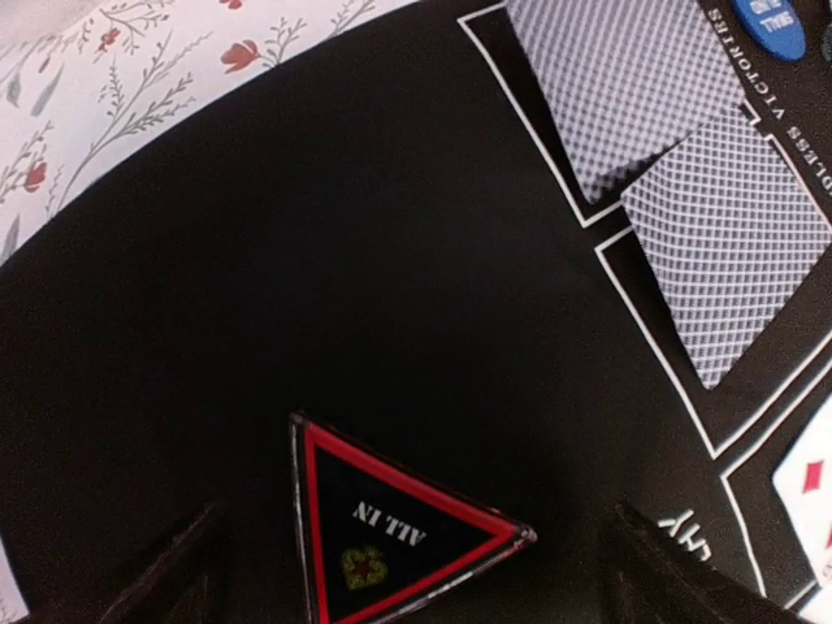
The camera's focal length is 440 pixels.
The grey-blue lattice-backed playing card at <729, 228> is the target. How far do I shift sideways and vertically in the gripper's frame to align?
To line the gripper up with the grey-blue lattice-backed playing card at <729, 228> in its own frame, it should move 9.8 cm right and 6.1 cm up.
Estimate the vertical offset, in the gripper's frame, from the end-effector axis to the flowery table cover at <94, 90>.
In the tool frame, the vertical correction needed to align with the flowery table cover at <94, 90> is 11.1 cm up.
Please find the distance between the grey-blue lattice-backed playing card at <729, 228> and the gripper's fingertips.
The gap is 12.6 cm.
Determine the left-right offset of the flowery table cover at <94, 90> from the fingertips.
Roughly 14.0 cm left for the flowery table cover at <94, 90>.
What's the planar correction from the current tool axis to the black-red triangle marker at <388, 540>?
You'd go 0.7 cm left and 1.1 cm down.
